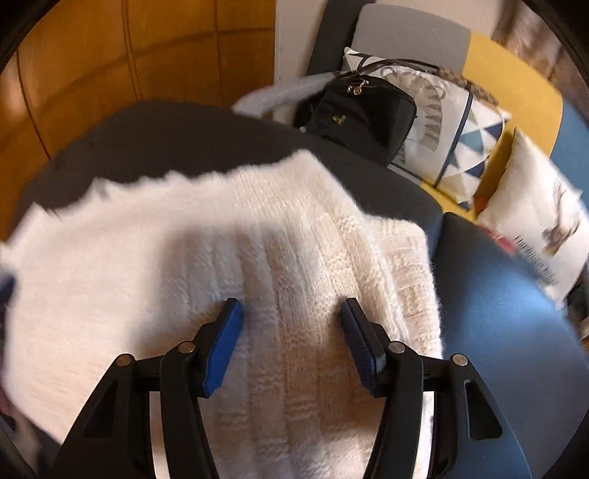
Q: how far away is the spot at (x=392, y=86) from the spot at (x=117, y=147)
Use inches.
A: Roughly 23.8 inches.
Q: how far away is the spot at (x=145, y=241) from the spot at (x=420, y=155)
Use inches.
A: Roughly 24.0 inches.
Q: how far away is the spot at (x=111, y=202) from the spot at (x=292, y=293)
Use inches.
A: Roughly 7.5 inches.
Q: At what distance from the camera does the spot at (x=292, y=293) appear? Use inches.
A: Roughly 4.5 inches.
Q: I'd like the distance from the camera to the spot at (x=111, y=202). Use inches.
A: Roughly 6.5 inches.
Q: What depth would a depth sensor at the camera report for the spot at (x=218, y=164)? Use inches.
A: Roughly 9.7 inches.
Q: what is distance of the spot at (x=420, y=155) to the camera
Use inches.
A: Roughly 19.3 inches.
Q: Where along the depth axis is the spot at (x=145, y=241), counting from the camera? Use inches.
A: Roughly 5.4 inches.
